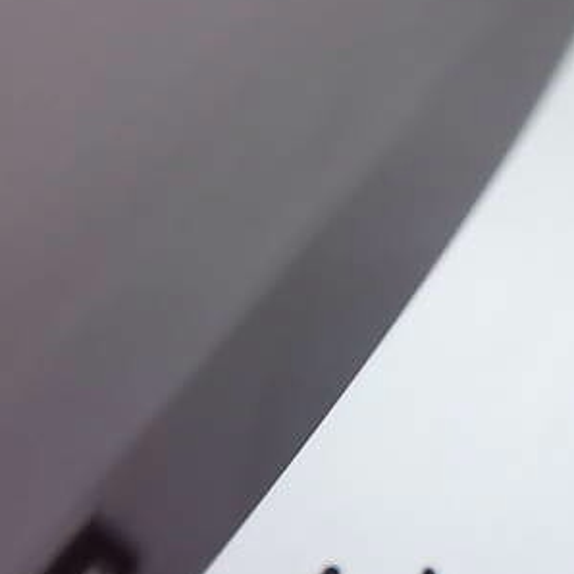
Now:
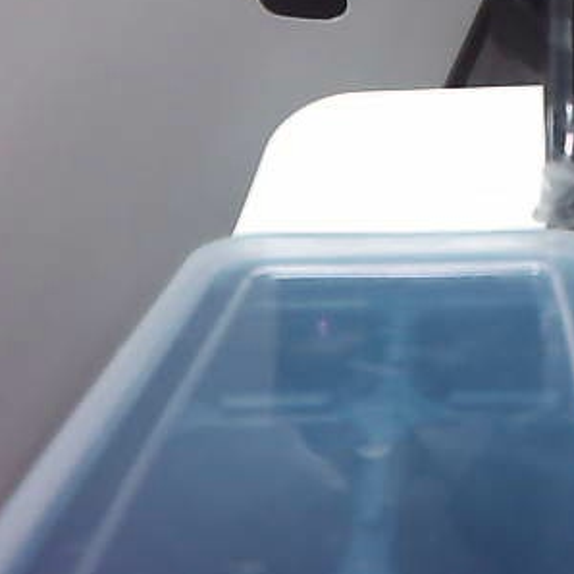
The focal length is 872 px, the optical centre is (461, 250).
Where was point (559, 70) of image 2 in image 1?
moved
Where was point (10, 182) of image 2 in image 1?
[336, 9]
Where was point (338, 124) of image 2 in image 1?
out of view
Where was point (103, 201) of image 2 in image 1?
[404, 44]
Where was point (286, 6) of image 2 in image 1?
moved
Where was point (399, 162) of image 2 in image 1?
out of view
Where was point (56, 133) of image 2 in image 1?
out of view
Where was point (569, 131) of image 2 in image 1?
moved
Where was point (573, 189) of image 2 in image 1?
moved
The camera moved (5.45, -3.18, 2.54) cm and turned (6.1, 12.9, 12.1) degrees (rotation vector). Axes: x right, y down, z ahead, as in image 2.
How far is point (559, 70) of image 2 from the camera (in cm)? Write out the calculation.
In image 1: it moved, so can't triangulate
Depth by eye ≈ 16.4 cm
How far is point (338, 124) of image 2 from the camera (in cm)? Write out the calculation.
In image 1: out of view, so can't triangulate
Depth by eye ≈ 59.9 cm
